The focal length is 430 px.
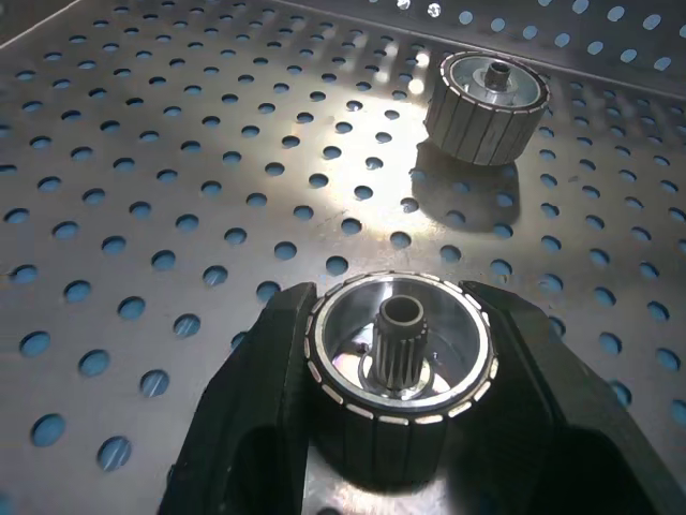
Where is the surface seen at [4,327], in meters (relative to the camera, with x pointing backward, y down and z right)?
(-0.100, 0.017, -0.082)

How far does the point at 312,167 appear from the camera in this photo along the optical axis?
0.142 metres

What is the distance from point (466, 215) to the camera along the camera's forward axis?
13.6 cm

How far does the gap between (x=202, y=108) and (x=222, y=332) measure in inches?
3.65

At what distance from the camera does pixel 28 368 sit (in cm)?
9.4

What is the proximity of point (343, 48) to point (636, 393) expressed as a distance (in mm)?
172

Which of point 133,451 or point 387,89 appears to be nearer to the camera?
point 133,451

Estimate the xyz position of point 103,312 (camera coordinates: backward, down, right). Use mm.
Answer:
(-104, 13, -60)

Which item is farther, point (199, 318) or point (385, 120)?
point (385, 120)

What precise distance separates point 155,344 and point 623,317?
0.125 meters

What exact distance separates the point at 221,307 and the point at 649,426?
0.352ft

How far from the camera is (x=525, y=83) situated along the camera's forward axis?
13.9cm

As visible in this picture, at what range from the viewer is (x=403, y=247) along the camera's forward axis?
12.5 cm

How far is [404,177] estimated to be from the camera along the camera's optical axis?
0.144 metres

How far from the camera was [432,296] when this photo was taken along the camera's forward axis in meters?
0.097

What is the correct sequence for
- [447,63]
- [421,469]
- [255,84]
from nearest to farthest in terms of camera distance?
[421,469], [447,63], [255,84]

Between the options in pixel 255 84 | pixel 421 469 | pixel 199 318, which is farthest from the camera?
pixel 255 84

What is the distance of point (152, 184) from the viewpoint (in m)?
0.130

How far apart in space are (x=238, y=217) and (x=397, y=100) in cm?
8.7

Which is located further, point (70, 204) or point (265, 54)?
point (265, 54)

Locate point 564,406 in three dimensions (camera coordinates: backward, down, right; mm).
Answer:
(-62, 22, 33)

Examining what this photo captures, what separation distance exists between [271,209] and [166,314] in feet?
0.143

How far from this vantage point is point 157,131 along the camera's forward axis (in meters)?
0.145
